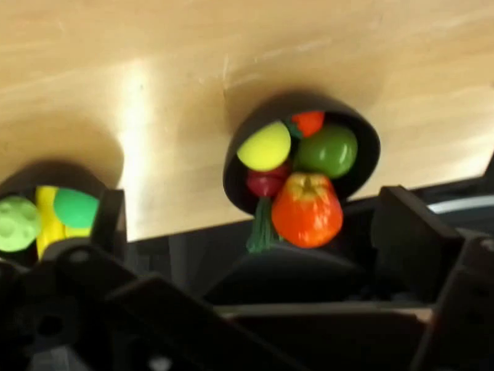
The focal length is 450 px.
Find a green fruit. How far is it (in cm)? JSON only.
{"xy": [329, 146], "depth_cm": 49.0}
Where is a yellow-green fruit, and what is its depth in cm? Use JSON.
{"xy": [264, 151], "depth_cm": 47.8}
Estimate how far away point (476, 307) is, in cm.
8.4
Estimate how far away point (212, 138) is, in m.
0.53
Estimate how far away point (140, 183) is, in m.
0.58
